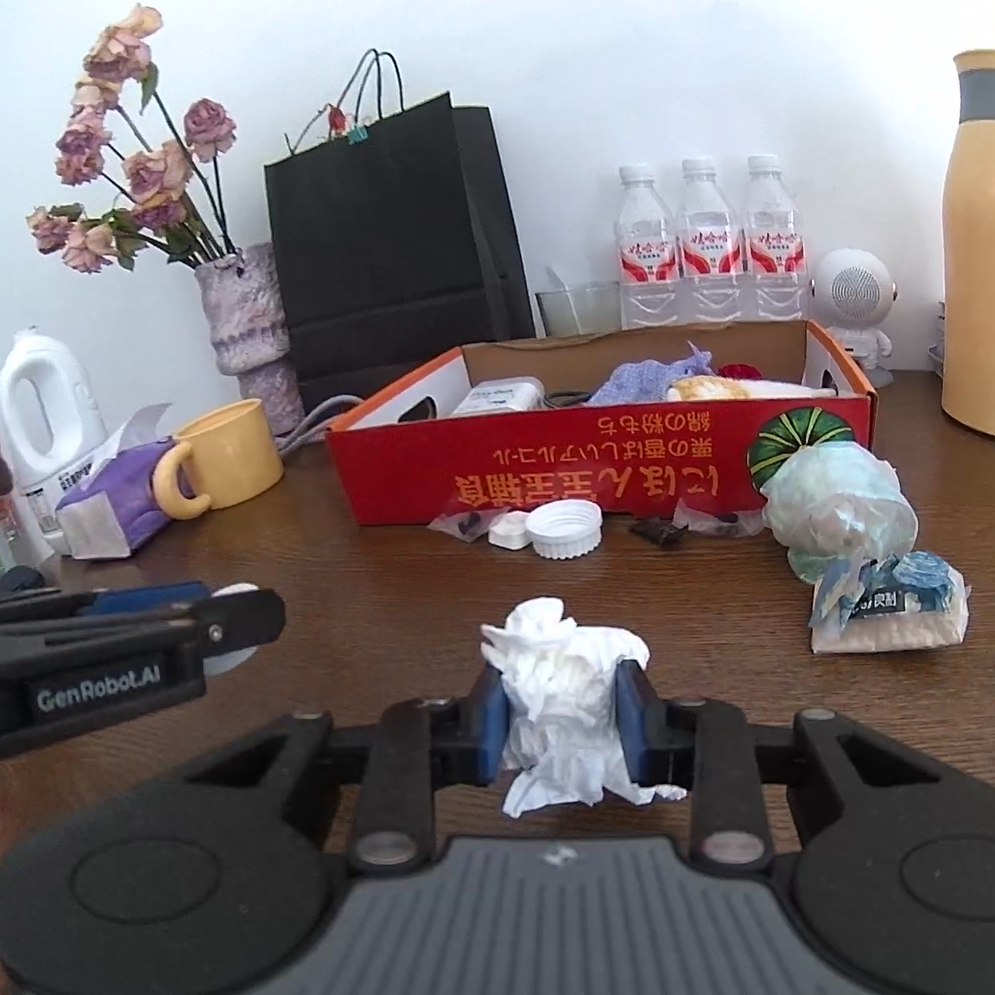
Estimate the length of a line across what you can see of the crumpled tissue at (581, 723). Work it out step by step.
Physical size ≈ 4.7 cm
Edges: (567, 615), (593, 805)
Size in the image = √((593 − 567)² + (805 − 615)²) = 192 px
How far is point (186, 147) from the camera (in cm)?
44.2
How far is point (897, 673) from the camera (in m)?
0.202
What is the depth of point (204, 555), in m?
0.404
